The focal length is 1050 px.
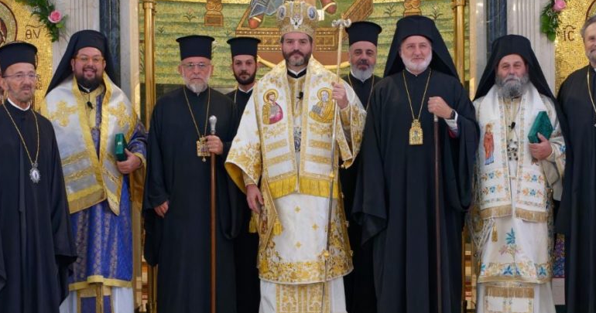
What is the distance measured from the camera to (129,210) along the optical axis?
304 inches

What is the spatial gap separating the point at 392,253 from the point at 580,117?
163 cm

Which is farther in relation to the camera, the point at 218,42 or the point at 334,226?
the point at 218,42

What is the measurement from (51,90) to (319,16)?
79.1 inches

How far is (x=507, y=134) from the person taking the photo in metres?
7.37

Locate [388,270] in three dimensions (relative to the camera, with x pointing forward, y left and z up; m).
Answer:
(7.24, -0.63, -0.79)

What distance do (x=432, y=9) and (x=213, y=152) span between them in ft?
9.79

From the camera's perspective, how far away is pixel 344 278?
8083mm

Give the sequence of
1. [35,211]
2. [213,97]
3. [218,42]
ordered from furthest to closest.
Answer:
[218,42] > [213,97] > [35,211]

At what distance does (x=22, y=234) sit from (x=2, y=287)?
1.15ft

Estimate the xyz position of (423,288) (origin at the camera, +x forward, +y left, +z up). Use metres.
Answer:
(7.16, -0.86, -0.91)

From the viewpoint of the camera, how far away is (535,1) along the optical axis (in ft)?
27.5

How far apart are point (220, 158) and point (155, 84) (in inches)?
66.3

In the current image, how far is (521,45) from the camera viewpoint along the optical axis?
24.2ft

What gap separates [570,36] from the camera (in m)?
8.42

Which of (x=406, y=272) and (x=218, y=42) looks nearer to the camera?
(x=406, y=272)

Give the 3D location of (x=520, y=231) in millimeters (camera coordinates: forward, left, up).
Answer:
(7214, -1535, -518)

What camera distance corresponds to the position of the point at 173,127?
7.73 meters

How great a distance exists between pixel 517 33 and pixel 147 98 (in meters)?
3.08

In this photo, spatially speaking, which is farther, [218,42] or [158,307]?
[218,42]

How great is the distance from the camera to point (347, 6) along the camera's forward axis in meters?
9.75

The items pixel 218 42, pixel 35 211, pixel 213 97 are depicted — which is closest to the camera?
pixel 35 211

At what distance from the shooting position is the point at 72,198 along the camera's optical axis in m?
7.43
